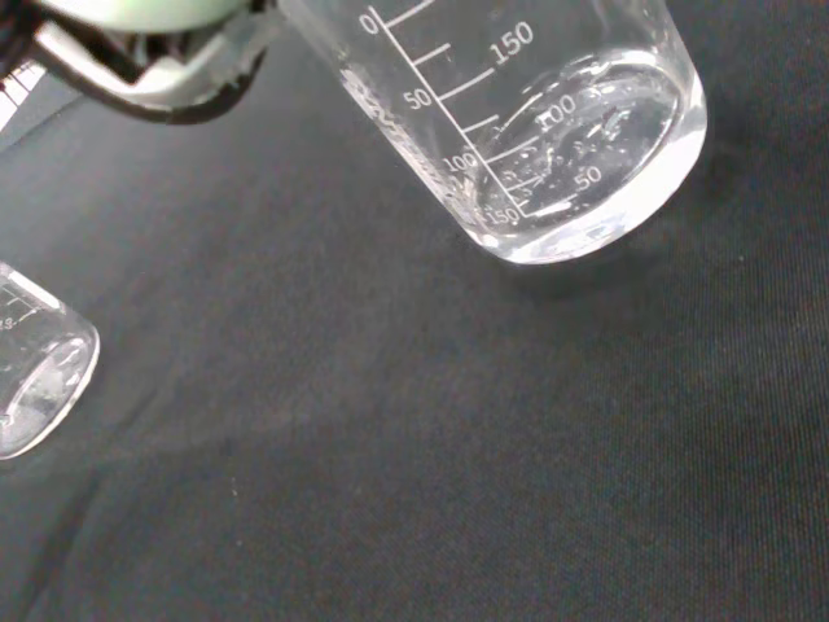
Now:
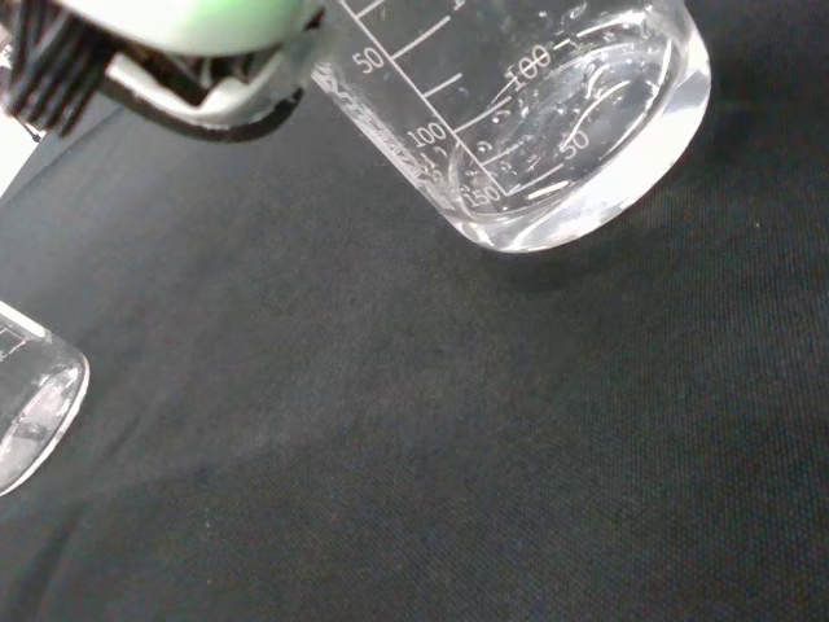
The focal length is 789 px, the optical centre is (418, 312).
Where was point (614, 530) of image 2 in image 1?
[612, 512]
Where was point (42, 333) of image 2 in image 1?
[55, 304]
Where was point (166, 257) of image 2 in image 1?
[174, 236]
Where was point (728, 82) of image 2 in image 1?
[722, 124]
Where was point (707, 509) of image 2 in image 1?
[691, 498]
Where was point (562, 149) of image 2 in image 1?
[578, 181]
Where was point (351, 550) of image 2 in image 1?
[375, 519]
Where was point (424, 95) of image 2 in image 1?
[463, 129]
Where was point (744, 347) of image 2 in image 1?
[725, 364]
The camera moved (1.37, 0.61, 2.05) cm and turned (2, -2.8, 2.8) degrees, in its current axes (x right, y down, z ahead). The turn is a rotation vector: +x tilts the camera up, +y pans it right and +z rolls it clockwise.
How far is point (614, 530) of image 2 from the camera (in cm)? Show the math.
Same point in image 1: (612, 512)
Lens distortion: small
Corrected for the turn = (612, 512) rotated by (-2, 2.8, -2.8) degrees = (666, 534)
Parallax in x = 666 − 614 = 52 px
Pixels from centre = 666 − 418 = 248 px
Depth = (focal length × move right − pixels from centre × move ahead) / parallax = (789 × 1.37 − 248 × 2.05) / 52 = (1080.93 − 508.4) / 52 = 572.53 / 52 = 11.0 cm
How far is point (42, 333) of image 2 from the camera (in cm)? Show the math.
Same point in image 1: (55, 304)
Lens distortion: small
Corrected for the turn = (55, 304) rotated by (-2, 2.8, -2.8) degrees = (101, 348)
Parallax in x = 101 − 42 = 59 px
Pixels from centre = 101 − 418 = -317 px
Depth = (focal length × move right − pixels from centre × move ahead) / parallax = (789 × 1.37 − (-317) × 2.05) / 59 = (1080.93 − (-649.85)) / 59 = 1730.78 / 59 = 29.3 cm
